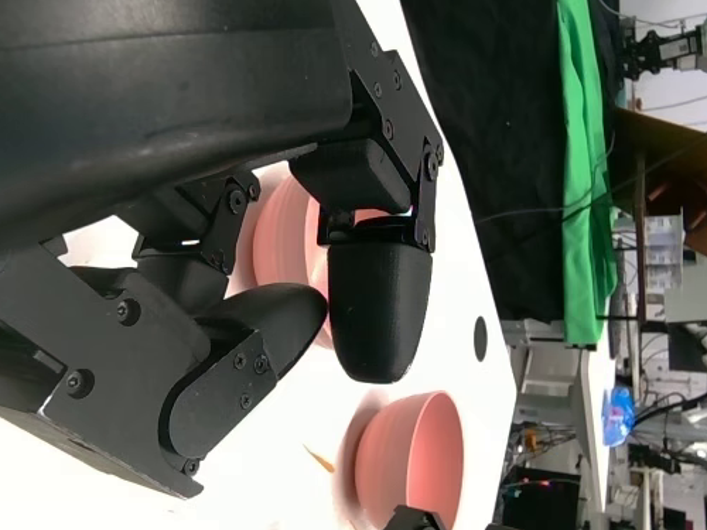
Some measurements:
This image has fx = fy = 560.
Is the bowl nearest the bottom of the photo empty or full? It looks empty.
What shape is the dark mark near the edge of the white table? The dark mark is oval.
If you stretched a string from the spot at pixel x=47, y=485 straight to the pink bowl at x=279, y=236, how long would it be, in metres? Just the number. 0.157
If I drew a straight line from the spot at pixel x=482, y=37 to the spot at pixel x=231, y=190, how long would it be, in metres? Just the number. 0.796
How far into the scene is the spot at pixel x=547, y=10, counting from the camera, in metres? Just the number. 0.796
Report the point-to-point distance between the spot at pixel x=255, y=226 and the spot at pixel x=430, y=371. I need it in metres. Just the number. 0.334
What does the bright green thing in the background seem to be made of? It seems to be made of fabric.
